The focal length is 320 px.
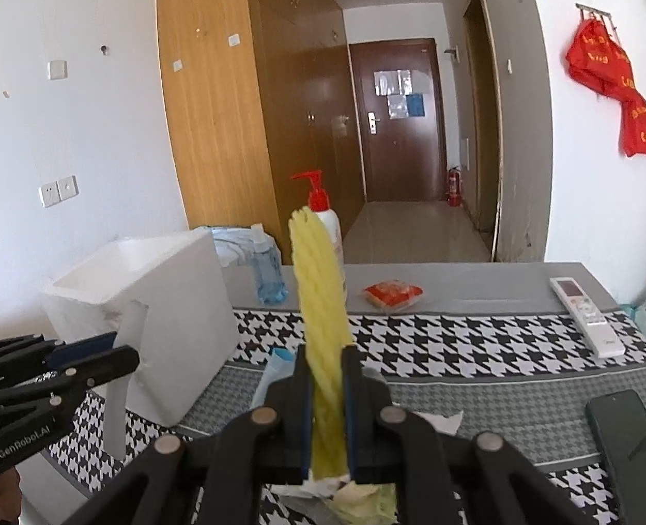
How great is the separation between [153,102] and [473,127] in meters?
2.534

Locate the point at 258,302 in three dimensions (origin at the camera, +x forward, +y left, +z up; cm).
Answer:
(51.6, 10.7, -6.5)

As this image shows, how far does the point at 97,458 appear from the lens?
0.232 metres

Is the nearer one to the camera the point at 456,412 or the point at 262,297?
the point at 456,412

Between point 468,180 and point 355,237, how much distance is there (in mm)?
1367

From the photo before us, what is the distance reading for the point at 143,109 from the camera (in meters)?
1.305

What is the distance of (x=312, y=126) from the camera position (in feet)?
6.753

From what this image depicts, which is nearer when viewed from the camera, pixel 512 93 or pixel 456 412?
pixel 456 412

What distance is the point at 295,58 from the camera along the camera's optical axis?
5.601ft

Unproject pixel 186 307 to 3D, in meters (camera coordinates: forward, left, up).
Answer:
(0.313, 0.145, -0.047)

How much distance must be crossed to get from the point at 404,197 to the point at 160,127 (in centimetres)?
304.0

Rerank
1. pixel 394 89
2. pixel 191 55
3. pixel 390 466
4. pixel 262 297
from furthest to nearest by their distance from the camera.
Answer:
pixel 394 89 > pixel 191 55 > pixel 262 297 > pixel 390 466

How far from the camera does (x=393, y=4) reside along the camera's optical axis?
9.148 feet

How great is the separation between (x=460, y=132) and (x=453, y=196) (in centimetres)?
76.2

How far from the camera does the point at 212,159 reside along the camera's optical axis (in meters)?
1.525

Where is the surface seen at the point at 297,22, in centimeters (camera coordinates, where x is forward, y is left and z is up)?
(170.5, 17.5, 163.8)

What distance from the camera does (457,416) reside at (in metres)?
0.251

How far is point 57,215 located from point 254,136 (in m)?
0.970

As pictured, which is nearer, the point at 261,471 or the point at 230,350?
the point at 261,471

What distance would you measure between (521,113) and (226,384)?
173.3 cm

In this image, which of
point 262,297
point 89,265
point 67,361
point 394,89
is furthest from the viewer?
point 394,89

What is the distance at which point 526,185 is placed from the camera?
1344mm

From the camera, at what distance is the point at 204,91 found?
1367 millimetres
